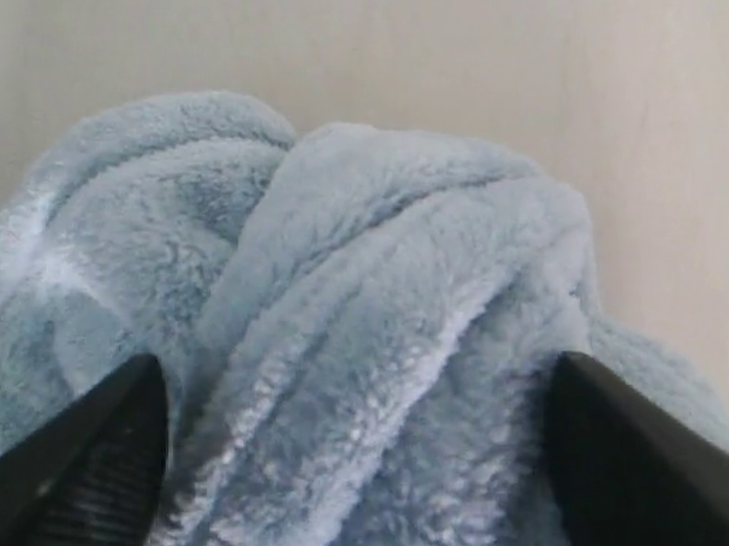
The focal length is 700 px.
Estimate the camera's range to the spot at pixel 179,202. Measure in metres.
0.153
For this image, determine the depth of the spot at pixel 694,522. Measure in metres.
0.077
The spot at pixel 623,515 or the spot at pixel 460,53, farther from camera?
spot at pixel 460,53
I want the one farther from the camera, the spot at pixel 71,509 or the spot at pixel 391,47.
spot at pixel 391,47
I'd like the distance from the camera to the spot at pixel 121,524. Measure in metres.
0.102
